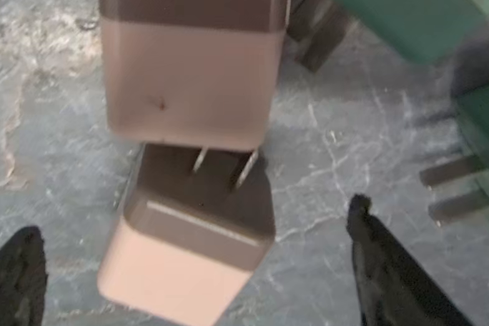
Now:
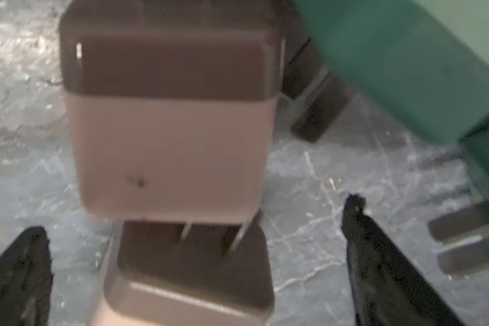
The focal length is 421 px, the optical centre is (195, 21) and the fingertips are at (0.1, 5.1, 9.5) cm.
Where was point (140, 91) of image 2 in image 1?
[166, 19]
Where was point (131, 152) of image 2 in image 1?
[156, 76]
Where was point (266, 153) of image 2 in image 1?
[272, 96]
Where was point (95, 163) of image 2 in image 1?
[123, 85]
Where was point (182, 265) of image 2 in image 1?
[194, 193]
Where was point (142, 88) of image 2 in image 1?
[167, 16]
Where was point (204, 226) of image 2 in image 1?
[217, 152]
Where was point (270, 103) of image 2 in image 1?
[276, 35]
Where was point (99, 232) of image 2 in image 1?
[118, 173]
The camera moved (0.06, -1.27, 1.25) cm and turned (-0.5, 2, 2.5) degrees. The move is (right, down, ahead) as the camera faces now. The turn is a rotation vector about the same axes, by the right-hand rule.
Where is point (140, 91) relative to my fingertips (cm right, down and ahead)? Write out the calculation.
In image 1: (166, 19)
Lens distortion: small
Without the rotation = (166, 19) rotated by (0.5, -2, -2.5) degrees = (151, 17)
Disparity in y = 17 − 91 = -74 px
Pixels from centre = 17 − 21 = -4 px
Depth = (focal length × move down − pixels from centre × move ahead) ÷ disparity = (421 × (-1.27) − (-4) × 1.25) ÷ (-74) = (-534.67 − (-5)) ÷ (-74) = -529.67 ÷ (-74) = 7.2 cm
Right of the camera = (x − centre x) × depth ÷ focal length = (140 − 195) × 7.2 ÷ 421 = -0.9 cm
Down from the camera = (y − centre y) × depth ÷ focal length = (91 − 21) × 7.2 ÷ 421 = 1.2 cm
Offset = (right, down, depth) − fingertips = (-0.9, 1.2, 7.2) − (0.1, 5.1, 9.5) = (-1.0, -3.9, -2.3) cm
If I closed now, would that point be between the fingertips? no
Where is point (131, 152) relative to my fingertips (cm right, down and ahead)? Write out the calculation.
In image 1: (156, 76)
Lens distortion: small
Without the rotation = (156, 76) rotated by (0.5, -2, -2.5) degrees = (144, 74)
Disparity in y = 74 − 152 = -78 px
Pixels from centre = 74 − 21 = 53 px
Depth = (focal length × move down − pixels from centre × move ahead) ÷ disparity = (421 × (-1.27) − 53 × 1.25) ÷ (-78) = (-534.67 − 66.25) ÷ (-78) = -600.92 ÷ (-78) = 7.7 cm
Right of the camera ≈ -1.2 cm
Down from the camera ≈ 2.2 cm
Offset = (right, down, depth) − fingertips = (-1.2, 2.2, 7.7) − (0.1, 5.1, 9.5) = (-1.3, -2.9, -1.8) cm
If I closed now, would that point be between the fingertips? no
